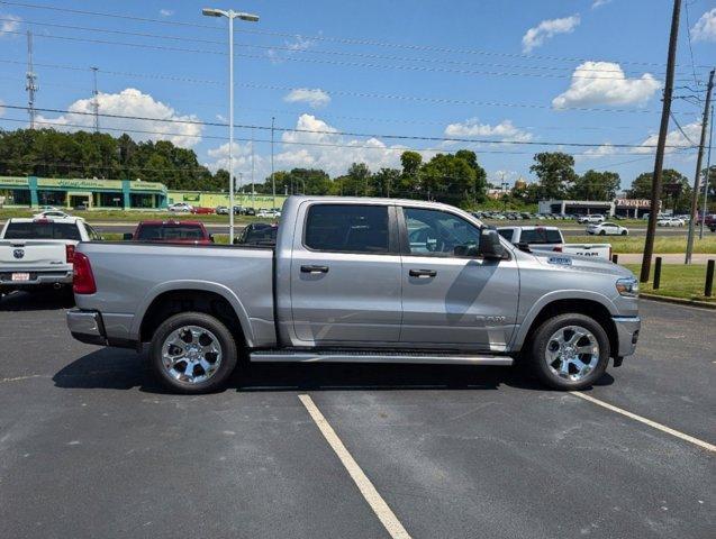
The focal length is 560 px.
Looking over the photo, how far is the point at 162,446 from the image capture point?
4172 millimetres

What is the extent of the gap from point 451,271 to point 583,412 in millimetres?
1765

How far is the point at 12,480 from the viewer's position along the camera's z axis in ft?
11.8

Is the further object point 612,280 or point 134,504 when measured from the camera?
point 612,280

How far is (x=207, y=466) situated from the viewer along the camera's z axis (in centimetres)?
386

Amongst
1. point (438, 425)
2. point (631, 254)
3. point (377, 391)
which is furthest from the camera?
point (631, 254)

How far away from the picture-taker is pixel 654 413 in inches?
201

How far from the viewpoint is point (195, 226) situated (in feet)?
41.8

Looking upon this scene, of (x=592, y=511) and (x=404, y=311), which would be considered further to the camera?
(x=404, y=311)

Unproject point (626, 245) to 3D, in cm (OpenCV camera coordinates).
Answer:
(1673, -151, 3462)

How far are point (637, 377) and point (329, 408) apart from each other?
3.64m

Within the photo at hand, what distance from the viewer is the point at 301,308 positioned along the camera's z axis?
5.22 m

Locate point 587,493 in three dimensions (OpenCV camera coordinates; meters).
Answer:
(1.48, 1.45, 3.59)

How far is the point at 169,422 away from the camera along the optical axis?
15.2 feet

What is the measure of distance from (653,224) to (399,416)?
1313 centimetres

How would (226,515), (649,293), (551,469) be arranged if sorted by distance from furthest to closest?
(649,293) → (551,469) → (226,515)

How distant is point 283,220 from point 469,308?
77.9 inches

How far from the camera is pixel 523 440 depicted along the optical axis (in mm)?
4414

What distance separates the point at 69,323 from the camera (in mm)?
5258

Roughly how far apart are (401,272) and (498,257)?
95cm

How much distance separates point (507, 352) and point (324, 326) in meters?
1.84

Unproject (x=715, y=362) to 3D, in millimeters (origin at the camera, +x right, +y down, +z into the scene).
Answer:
(4571, 1186, 7109)

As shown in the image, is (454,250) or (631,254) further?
(631,254)
